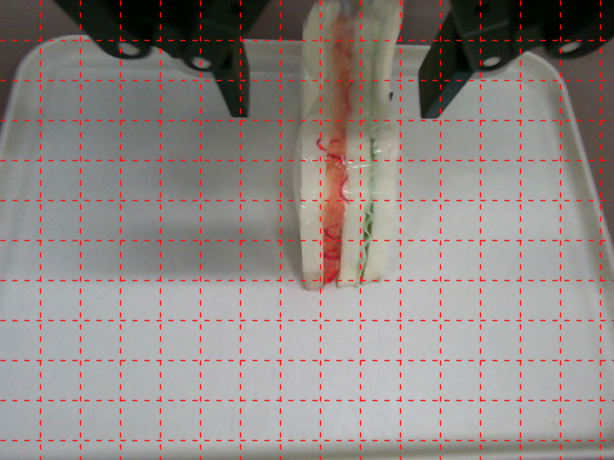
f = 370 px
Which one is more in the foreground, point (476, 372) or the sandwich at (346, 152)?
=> It's the sandwich at (346, 152).
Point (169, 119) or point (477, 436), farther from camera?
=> Point (169, 119) is further.
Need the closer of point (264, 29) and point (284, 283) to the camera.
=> The nearer one is point (284, 283).
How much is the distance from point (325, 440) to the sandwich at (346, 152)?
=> Looks like 150 millimetres.
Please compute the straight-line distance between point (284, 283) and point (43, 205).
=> ~155 millimetres
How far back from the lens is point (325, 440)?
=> I'd say 197 millimetres.
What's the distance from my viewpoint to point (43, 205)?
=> 226 millimetres or so.
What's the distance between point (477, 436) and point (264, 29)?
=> Around 303 millimetres.
